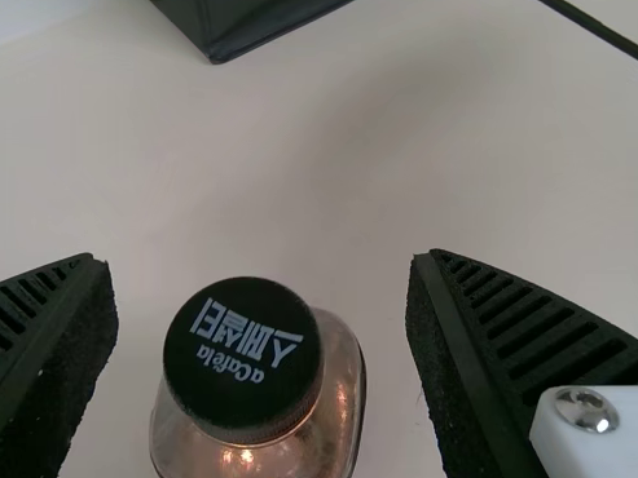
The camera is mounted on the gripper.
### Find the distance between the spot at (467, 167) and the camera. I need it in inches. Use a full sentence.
The estimated depth of the spot at (467, 167) from the camera is 14.1 in.

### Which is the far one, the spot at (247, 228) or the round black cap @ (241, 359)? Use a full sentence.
Comparing how far the spot at (247, 228) and the round black cap @ (241, 359) are from the camera, the farther is the spot at (247, 228).

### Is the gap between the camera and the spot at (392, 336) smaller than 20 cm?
Nope

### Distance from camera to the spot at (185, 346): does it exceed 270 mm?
Nope

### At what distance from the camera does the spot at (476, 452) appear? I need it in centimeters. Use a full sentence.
The distance between the lens and the spot at (476, 452) is 7.7 cm.

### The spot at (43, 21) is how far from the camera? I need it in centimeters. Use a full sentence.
The camera sees the spot at (43, 21) at a depth of 42.4 cm.

